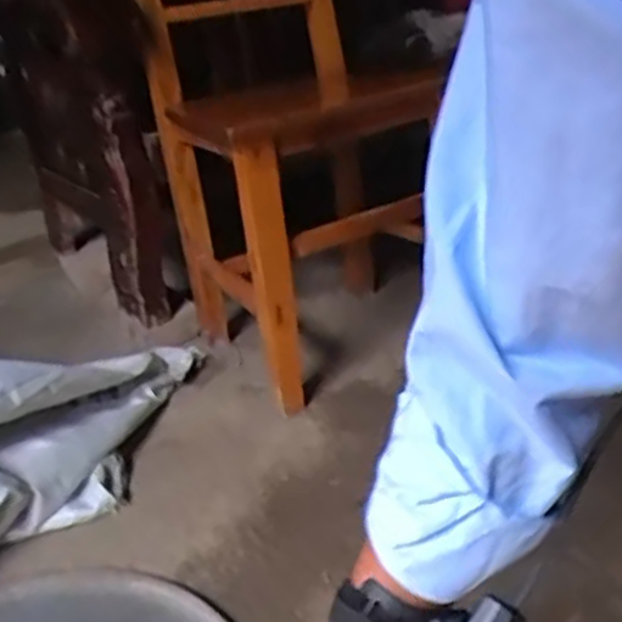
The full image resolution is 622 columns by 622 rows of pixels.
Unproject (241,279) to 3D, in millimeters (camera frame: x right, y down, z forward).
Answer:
(-110, -51, 1274)

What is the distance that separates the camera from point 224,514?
2.884ft

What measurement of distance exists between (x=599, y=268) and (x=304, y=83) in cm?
109.3

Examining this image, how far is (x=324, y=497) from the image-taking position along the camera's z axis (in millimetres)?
882

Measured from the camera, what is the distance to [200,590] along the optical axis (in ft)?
2.571

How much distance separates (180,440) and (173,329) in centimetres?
31.0

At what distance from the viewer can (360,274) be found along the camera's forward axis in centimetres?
136.1

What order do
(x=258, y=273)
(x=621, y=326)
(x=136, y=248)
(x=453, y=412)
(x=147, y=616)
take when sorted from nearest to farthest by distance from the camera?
1. (x=621, y=326)
2. (x=453, y=412)
3. (x=147, y=616)
4. (x=258, y=273)
5. (x=136, y=248)

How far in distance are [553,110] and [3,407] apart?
2.520 ft

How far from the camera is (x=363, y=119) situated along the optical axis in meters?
0.969

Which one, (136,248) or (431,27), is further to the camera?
(431,27)

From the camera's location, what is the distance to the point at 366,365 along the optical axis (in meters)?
1.114

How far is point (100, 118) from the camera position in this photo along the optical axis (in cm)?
114.0

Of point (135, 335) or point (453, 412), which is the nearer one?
point (453, 412)

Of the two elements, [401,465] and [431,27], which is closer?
[401,465]

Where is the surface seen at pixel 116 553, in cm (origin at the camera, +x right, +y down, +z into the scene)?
(-19.5, 24.2, 83.0)

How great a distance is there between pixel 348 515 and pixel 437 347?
500mm

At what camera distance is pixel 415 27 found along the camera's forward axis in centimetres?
188.6

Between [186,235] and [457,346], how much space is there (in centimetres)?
85.9

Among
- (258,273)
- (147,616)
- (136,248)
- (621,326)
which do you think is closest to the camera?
(621,326)

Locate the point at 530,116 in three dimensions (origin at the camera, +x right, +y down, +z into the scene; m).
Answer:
(0.081, -0.072, 0.292)

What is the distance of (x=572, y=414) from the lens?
404 millimetres

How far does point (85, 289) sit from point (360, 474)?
777 mm
